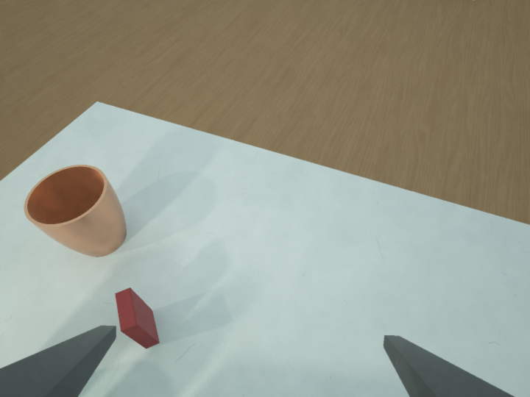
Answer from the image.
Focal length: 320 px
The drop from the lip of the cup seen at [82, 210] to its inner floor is 3.5 inches.
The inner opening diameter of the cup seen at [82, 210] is 3.1 inches.
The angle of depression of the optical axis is 52 degrees.
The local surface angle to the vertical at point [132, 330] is 1 degree.
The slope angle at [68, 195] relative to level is 84 degrees.
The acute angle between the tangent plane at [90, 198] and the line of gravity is 9 degrees.
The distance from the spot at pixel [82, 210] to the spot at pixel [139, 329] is 7.7 inches.
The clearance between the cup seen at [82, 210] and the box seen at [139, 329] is 3.2 inches.
